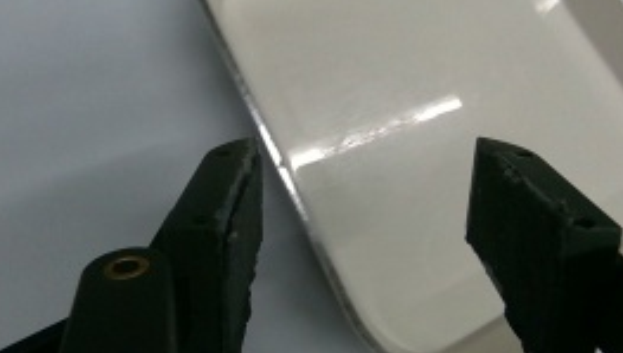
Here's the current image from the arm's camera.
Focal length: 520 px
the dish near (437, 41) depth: 7.4 inches
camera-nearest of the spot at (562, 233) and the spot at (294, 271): the spot at (562, 233)
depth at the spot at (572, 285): 2.8 inches
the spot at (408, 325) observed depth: 5.9 inches
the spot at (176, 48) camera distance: 6.4 inches
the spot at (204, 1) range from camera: 6.2 inches
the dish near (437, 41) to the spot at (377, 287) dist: 3.7 inches
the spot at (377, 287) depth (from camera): 6.0 inches
